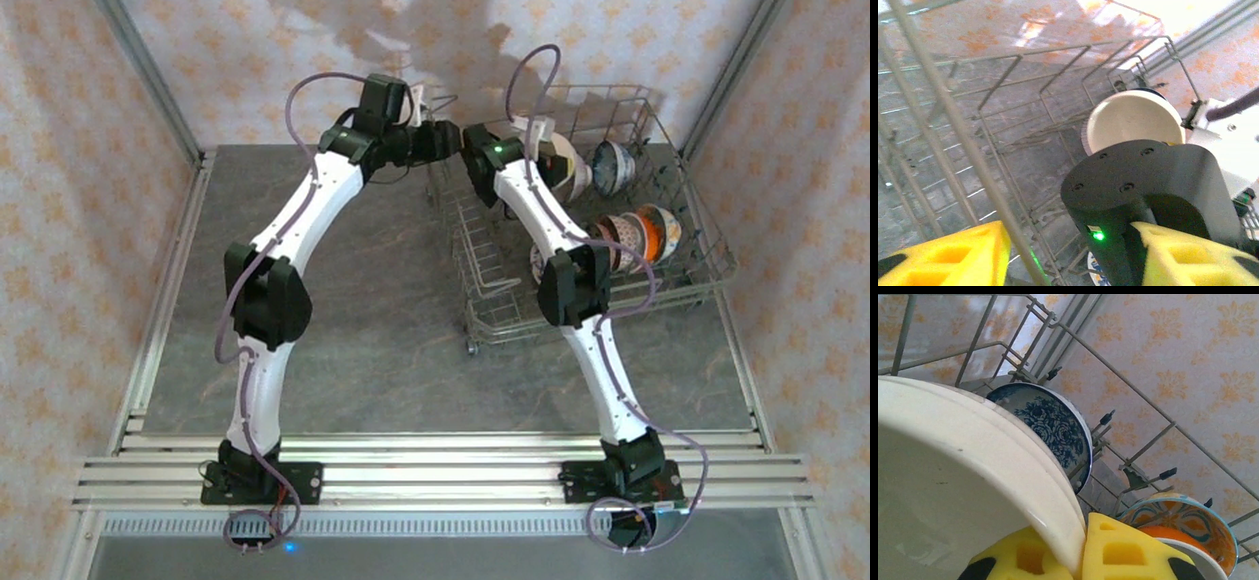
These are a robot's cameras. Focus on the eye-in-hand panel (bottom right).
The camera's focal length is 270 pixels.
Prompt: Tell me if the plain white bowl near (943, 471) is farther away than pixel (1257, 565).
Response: No

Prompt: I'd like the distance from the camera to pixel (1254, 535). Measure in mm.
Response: 414 mm, roughly.

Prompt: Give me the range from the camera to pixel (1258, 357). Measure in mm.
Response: 348 mm, roughly.

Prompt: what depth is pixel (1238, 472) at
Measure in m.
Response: 0.408 m, roughly.

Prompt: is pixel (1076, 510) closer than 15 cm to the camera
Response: Yes

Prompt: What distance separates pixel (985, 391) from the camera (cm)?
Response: Maybe 41.0 cm.

